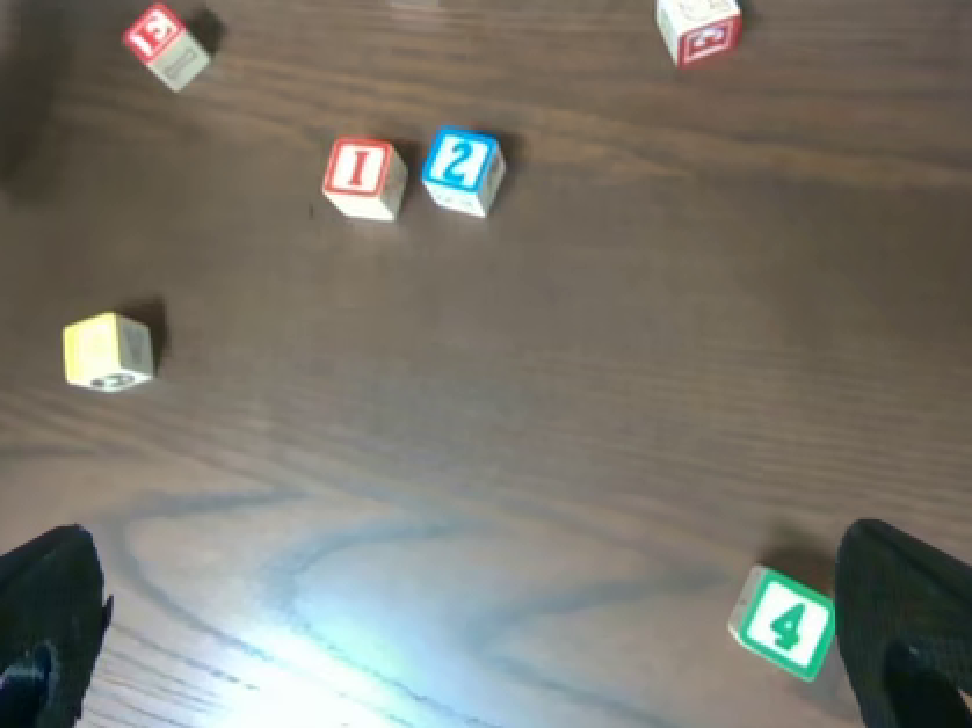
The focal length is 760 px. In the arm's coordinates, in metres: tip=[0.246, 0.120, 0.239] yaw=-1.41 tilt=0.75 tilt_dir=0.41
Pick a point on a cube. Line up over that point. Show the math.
Cube: pixel (699, 17)
Spot straight below the gripper: (588, 551)
Error right in the picture ~ 0.063 m
Error up in the picture ~ 0.240 m
Picture right, in the arm's axes = (cos(yaw), sin(yaw)) = (cos(-1.41), sin(-1.41)) = (0.160, -0.987)
Picture up, in the arm's axes = (-sin(yaw), cos(yaw)) = (0.987, 0.160)
Move = error right * picture right + error up * picture up = 0.063 * (0.160, -0.987) + 0.240 * (0.987, 0.160) = (0.247, -0.024) m
Target = tip + move = (0.246, 0.120) + (0.247, -0.024) = (0.493, 0.096) m
Length of the move = sqrt(0.247**2 + (-0.024)**2) = 0.248 m
Lined up already (within 0.02 m)? 0.248 >= 0.02, so no
